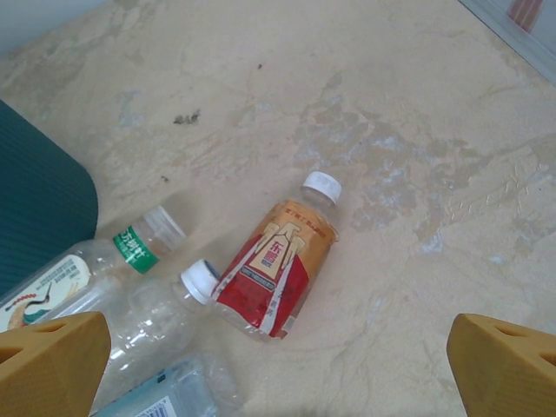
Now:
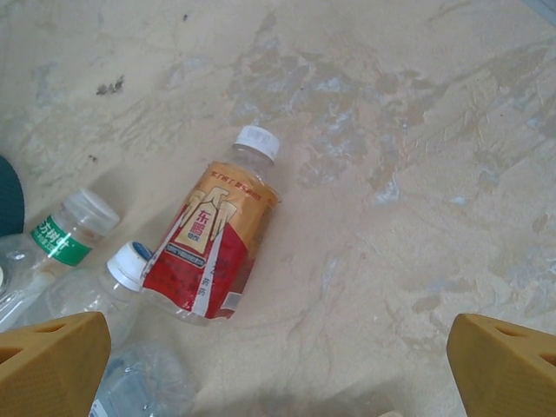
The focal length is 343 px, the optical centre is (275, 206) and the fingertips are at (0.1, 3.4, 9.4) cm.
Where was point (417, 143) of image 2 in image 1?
[461, 204]
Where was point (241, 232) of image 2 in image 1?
[306, 264]
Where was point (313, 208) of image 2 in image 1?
[363, 250]
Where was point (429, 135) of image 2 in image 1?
[473, 199]
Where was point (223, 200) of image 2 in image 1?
[295, 234]
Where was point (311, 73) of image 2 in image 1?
[370, 130]
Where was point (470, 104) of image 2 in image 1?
[511, 176]
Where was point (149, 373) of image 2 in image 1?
[208, 379]
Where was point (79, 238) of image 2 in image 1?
[152, 249]
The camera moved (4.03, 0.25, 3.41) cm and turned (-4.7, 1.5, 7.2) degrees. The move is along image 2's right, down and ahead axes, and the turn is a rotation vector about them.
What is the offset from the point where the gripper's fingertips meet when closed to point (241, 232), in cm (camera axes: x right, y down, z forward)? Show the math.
Same point in image 1: (306, 264)
Lens distortion: small
With the camera's turn undone = (306, 264) rotated by (4.7, -1.5, -7.2) degrees = (302, 232)
Disparity in x = 302 - 241 = 61 px
Pixels from centre = 302 - 275 = 27 px
Depth = (focal length * move right - pixels from centre * move ahead) / disparity = (343 * 4.03 - 27 * 3.41) / 61 = (1382.29 - 92.07) / 61 = 1290.22 / 61 = 21.2 cm
Right of the camera = (x - centre x) * depth / focal length = (241 - 275) * 21.2 / 343 = -2.1 cm
Down from the camera = (y - centre y) * depth / focal length = (232 - 206) * 21.2 / 343 = 1.6 cm
From the fingertips = (right, down, depth) - fingertips = (-2.1, 1.6, 21.2) - (0.1, 3.4, 9.4) = (-2.2, -1.8, 11.8) cm
Between the fingers? no
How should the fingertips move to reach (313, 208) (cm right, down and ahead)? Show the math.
Same point in image 1: (363, 250)
Lens distortion: small
With the camera's turn undone = (363, 250) rotated by (4.7, -1.5, -7.2) degrees = (356, 211)
Disparity in x = 356 - 313 = 43 px
Pixels from centre = 356 - 275 = 81 px
Depth = (focal length * move right - pixels from centre * move ahead) / disparity = (343 * 4.03 - 81 * 3.41) / 43 = (1382.29 - 276.21) / 43 = 1106.08 / 43 = 25.7 cm
Right of the camera = (x - centre x) * depth / focal length = (313 - 275) * 25.7 / 343 = 2.8 cm
Down from the camera = (y - centre y) * depth / focal length = (208 - 206) * 25.7 / 343 = 0.1 cm
From the fingertips = (right, down, depth) - fingertips = (2.8, 0.1, 25.7) - (0.1, 3.4, 9.4) = (2.7, -3.3, 16.3) cm
Between the fingers? no
